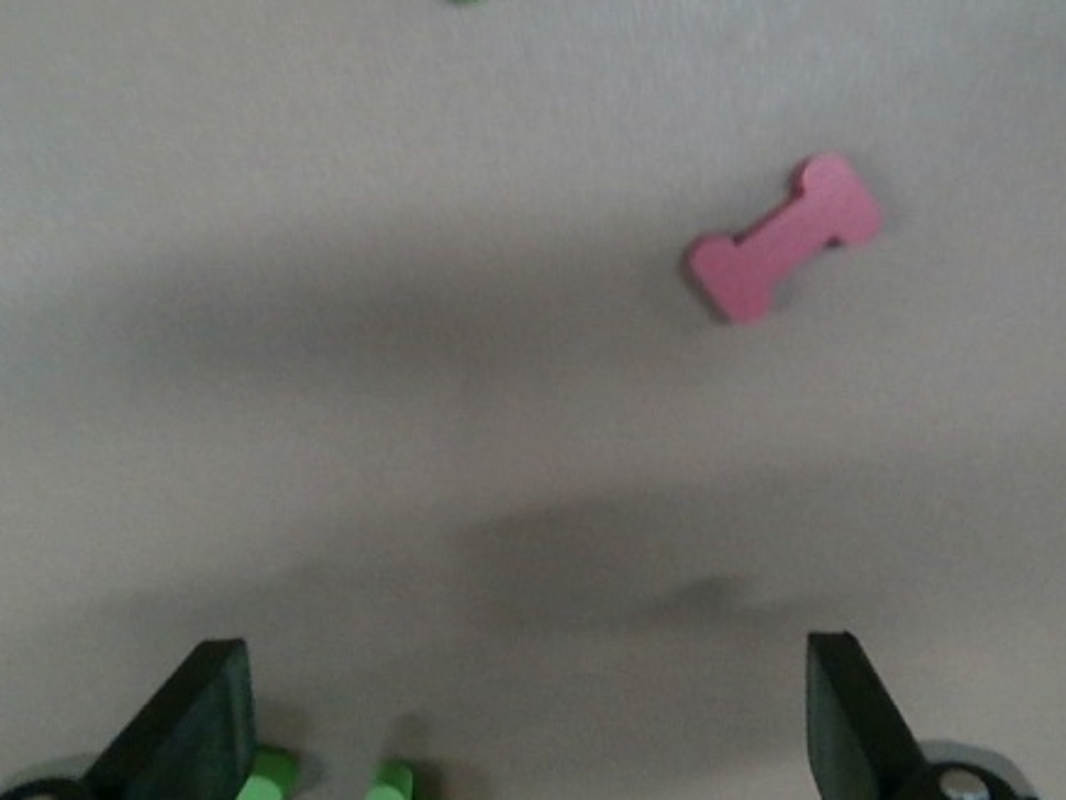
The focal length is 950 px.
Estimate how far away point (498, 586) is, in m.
0.18
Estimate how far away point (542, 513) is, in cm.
18.1
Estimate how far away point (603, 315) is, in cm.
17.4
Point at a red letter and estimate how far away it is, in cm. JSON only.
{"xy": [784, 237], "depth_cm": 16.3}
